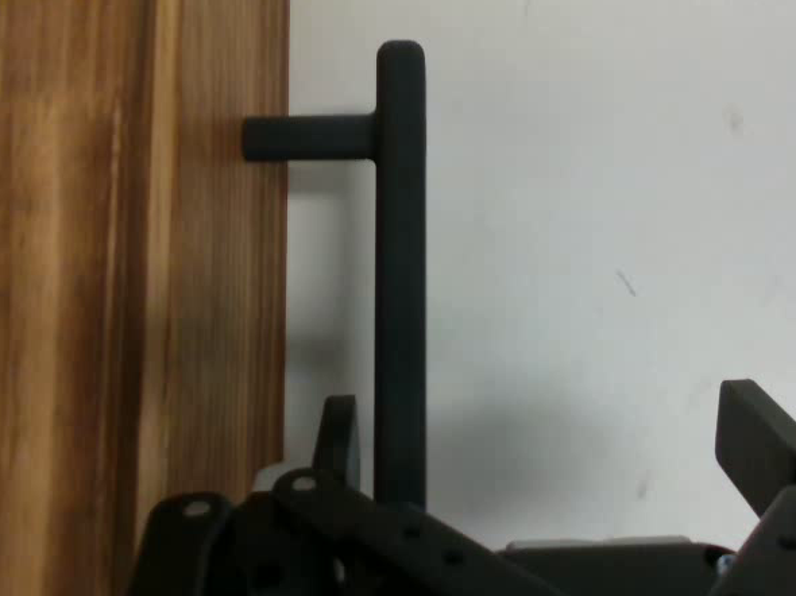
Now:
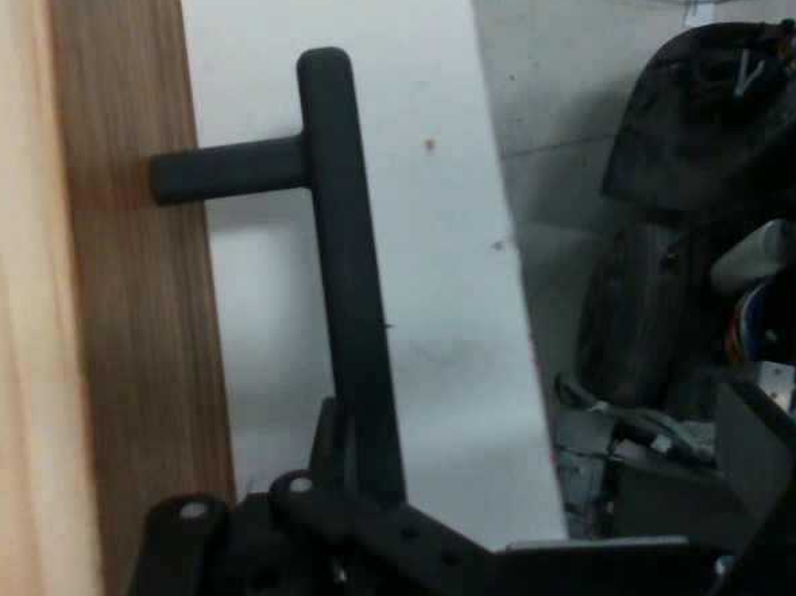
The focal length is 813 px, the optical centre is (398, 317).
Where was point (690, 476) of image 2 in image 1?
out of view
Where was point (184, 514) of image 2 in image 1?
on the gripper
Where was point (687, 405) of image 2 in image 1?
out of view
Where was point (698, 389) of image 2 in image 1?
out of view
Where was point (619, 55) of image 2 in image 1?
out of view
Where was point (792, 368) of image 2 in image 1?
out of view
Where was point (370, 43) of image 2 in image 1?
out of view
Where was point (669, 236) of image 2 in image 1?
out of view
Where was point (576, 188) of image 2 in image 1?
out of view
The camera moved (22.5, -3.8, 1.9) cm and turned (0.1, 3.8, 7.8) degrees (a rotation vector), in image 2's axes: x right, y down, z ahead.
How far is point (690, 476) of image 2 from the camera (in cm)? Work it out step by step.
Same point in image 1: out of view, so can't triangulate
Depth ≈ 60.1 cm
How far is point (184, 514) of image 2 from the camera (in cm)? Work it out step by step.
Same point in image 1: it moves with the camera, so can't triangulate
Depth ≈ 12.7 cm
